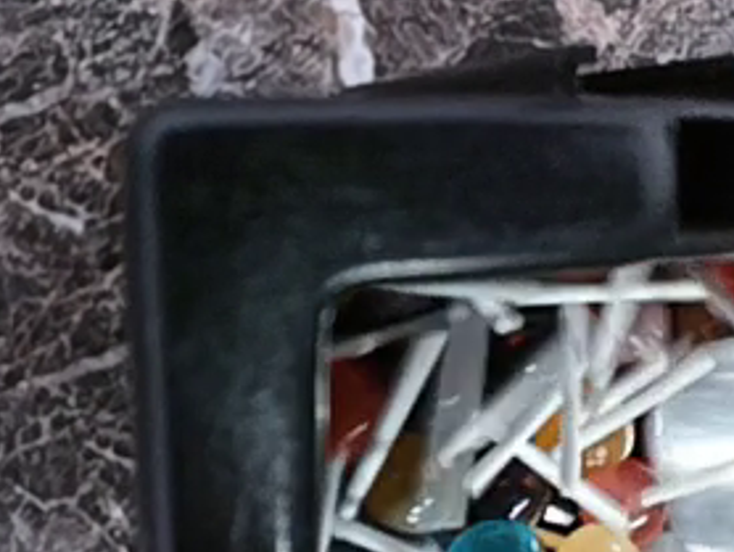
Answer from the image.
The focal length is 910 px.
Taking depth into account, what's the distance between the spot at column 75, row 331 and the spot at column 370, row 529, in millimeters? Return JSON.
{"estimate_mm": 48}
What's the straight distance from the spot at column 151, row 172 over to the spot at column 328, row 72, in millimeters? Return JSON.
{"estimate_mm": 86}
What is the depth value of the spot at column 473, row 339, in millimeters? Return JSON.
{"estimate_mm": 113}
distance camera the spot at column 75, row 331
Measure in millimeters. Return JSON.
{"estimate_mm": 120}
the spot at column 151, row 172 vs the spot at column 370, row 529, which is further away
Return JSON.
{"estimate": "spot at column 370, row 529"}
